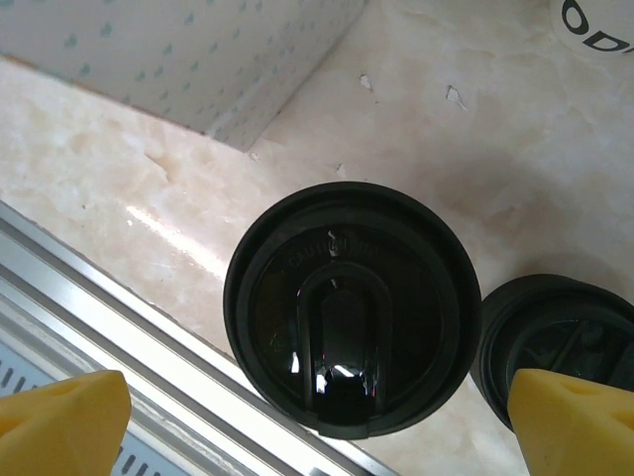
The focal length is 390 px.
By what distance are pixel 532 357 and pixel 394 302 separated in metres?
0.118

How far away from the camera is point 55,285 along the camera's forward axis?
10.66 inches

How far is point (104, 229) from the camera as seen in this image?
262mm

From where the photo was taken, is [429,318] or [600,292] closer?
[429,318]

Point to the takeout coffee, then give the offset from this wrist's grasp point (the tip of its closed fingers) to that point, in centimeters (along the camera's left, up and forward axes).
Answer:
[347,307], offset (-0.8, 1.5, 2.5)

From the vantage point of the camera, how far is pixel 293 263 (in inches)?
4.82

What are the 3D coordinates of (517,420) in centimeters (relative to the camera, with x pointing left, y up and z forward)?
(-4.8, -4.2, 9.2)

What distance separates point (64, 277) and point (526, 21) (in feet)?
1.094

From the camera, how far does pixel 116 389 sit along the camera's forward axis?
0.089m

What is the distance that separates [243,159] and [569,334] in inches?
8.02

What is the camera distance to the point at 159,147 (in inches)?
9.90

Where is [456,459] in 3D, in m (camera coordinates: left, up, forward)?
(-0.089, -0.139, 0.248)

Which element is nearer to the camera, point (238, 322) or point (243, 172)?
point (238, 322)

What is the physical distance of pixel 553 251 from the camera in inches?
8.95

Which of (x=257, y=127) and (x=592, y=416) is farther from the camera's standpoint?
(x=257, y=127)

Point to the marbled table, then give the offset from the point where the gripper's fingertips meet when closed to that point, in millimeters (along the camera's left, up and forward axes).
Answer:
(119,188), offset (132, 71, 165)

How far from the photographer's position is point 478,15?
0.721 feet

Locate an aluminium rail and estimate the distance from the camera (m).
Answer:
[119,327], 0.268 m

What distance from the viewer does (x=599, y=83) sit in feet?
0.707

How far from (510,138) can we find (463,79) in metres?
0.044
